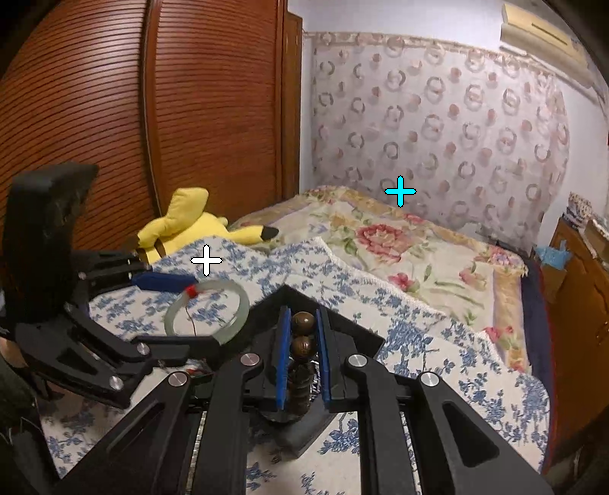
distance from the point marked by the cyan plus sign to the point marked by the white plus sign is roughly 1.85 metres
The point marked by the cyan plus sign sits 1.84 metres from the camera.
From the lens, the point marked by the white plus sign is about 0.40 metres away.
